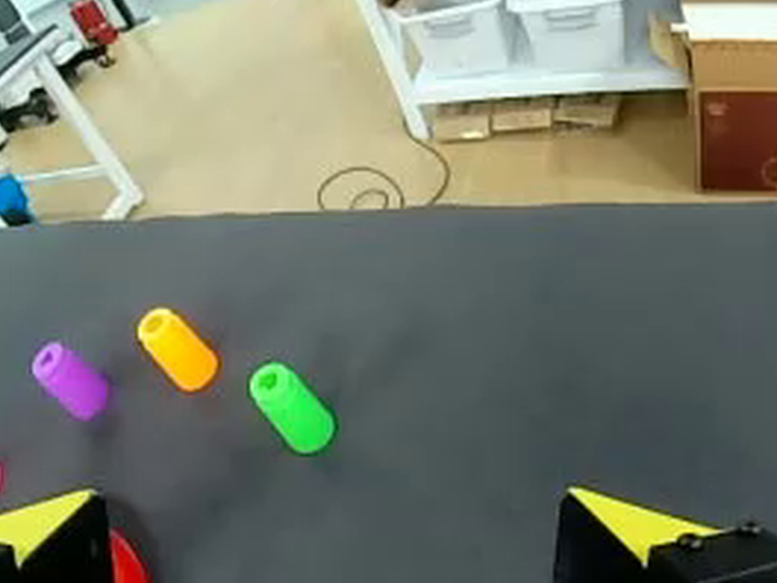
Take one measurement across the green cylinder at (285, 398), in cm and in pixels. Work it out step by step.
True size ≈ 5.4 cm
Opposite edges: (261, 369), (322, 445)
Apparent size = √((322 − 261)² + (445 − 369)²) = 97 px
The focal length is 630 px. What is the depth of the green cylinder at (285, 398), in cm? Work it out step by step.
Distance from the camera = focal length × true size / apparent size = 630 × 5.4 / 97 = 35.1 cm
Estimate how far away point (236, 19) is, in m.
3.383
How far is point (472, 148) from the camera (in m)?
1.759
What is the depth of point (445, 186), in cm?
168.6
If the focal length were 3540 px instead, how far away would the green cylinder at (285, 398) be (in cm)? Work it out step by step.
Distance from the camera = focal length × true size / apparent size = 3540 × 5.4 / 97 = 197.1 cm
